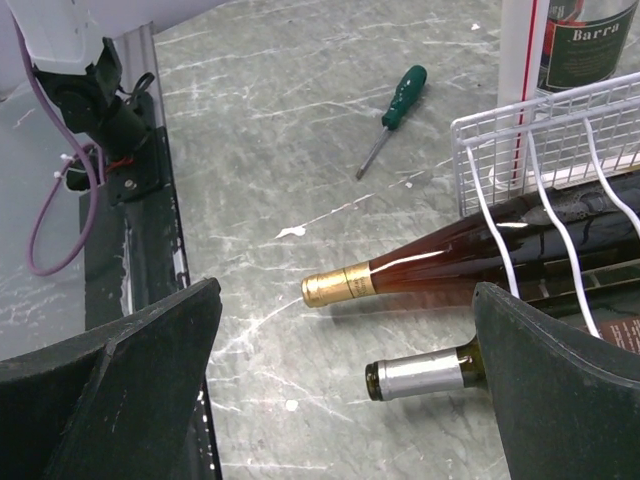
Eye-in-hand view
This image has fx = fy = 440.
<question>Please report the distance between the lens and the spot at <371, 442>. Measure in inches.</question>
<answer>13.5 in</answer>
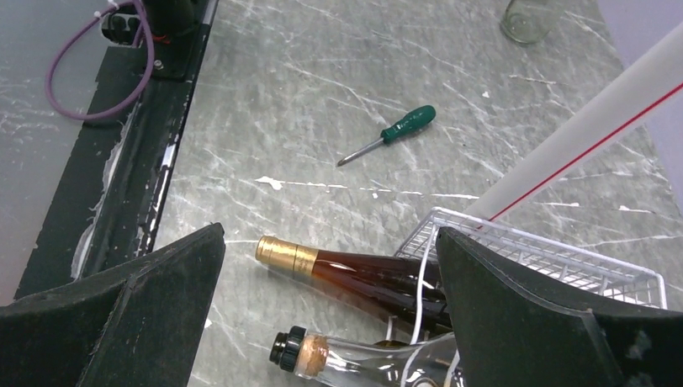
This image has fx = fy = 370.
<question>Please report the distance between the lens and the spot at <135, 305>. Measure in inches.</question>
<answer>3.5 in</answer>
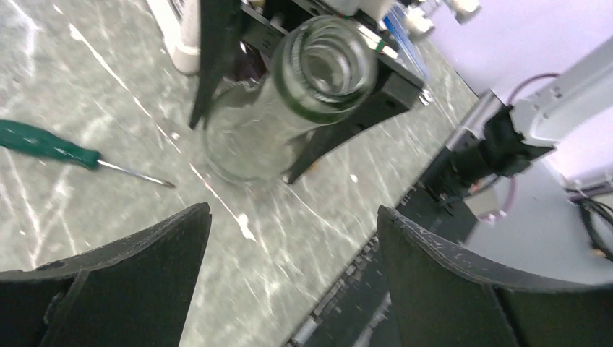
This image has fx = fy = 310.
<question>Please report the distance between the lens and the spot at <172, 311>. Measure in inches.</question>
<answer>4.3 in</answer>
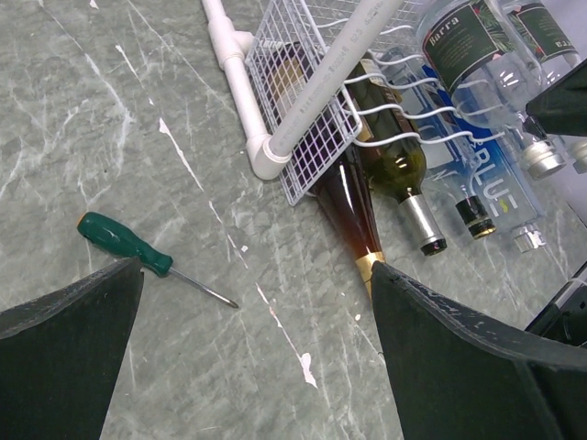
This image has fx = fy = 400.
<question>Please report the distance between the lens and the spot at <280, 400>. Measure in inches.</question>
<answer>14.0 in</answer>
